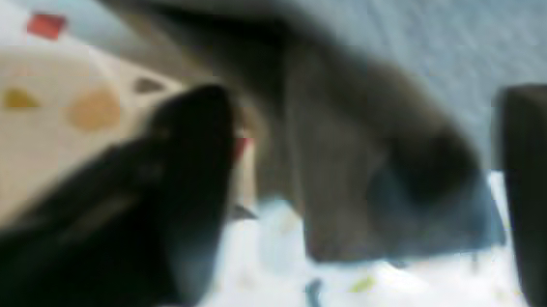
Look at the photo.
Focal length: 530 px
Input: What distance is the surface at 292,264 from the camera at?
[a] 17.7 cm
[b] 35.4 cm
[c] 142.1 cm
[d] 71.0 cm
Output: a
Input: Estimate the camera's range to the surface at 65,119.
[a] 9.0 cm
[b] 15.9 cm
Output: b
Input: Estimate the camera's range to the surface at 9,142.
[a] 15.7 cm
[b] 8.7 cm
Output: a
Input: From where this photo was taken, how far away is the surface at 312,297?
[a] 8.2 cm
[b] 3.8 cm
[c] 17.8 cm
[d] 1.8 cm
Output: c
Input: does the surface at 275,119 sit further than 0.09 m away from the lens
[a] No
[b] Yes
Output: b
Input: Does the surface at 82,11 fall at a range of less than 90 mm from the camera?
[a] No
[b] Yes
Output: a
